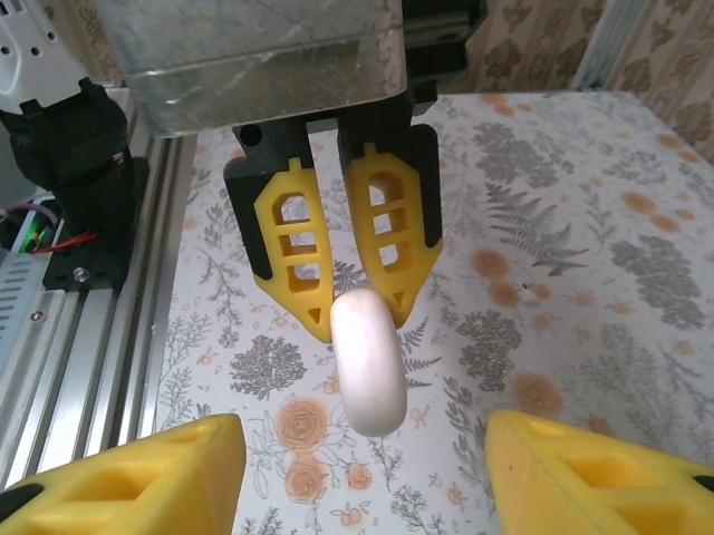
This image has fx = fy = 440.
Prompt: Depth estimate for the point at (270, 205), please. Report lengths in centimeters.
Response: 12.7 centimeters.

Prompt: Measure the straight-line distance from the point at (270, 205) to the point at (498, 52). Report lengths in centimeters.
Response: 75.9 centimeters.

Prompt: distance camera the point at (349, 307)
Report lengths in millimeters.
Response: 137 millimeters.

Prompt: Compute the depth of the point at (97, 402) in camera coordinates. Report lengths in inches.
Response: 13.6 inches.

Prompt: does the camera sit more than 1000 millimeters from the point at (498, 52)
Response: Nope.

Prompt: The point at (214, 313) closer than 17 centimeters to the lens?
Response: Nope.

